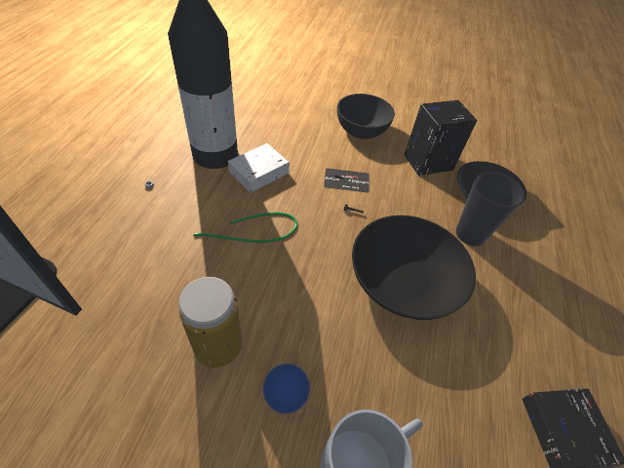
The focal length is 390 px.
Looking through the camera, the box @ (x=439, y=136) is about 710 mm away.
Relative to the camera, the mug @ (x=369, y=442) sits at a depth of 466 mm.
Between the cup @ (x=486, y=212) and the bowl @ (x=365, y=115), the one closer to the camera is the cup.
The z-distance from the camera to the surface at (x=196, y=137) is 696 mm.
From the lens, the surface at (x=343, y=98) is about 839 mm away.
